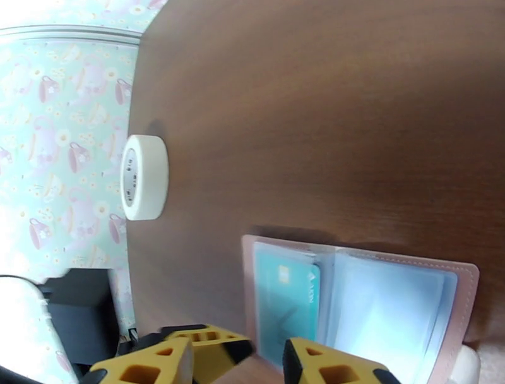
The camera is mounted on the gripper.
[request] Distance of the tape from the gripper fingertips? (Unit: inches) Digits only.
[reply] 10.2
